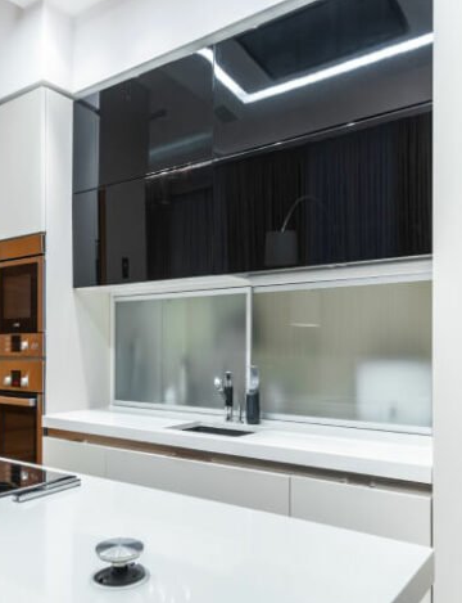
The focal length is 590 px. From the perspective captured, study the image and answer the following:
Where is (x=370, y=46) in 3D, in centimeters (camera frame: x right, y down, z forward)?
(49, -88, 207)

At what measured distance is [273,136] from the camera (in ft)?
7.64

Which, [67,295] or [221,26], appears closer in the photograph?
[221,26]

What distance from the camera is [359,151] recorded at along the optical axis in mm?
2088

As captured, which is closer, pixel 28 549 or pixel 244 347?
pixel 28 549

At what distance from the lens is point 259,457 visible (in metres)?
1.99

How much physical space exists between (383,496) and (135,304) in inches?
75.5

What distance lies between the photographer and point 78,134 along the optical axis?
3127 mm

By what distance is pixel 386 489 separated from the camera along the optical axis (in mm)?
1708

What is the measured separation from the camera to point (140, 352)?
3.19 m

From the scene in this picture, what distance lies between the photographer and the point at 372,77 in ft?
6.74

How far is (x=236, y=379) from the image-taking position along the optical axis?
110 inches

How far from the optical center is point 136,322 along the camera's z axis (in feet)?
10.6

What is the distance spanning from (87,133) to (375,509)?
7.62 feet

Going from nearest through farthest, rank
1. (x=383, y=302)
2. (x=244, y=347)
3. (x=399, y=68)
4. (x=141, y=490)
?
(x=141, y=490)
(x=399, y=68)
(x=383, y=302)
(x=244, y=347)

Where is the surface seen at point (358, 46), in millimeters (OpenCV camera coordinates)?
(452, -889, 2096)

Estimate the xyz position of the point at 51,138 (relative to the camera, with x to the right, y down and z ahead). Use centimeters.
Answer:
(-90, -82, 303)

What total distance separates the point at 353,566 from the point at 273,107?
1.85 m

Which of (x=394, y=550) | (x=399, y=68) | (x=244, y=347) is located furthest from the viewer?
(x=244, y=347)

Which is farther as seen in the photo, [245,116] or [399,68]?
[245,116]

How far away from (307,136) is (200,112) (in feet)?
1.93

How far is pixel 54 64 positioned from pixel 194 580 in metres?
2.86

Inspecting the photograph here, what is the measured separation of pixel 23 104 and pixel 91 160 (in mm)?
471
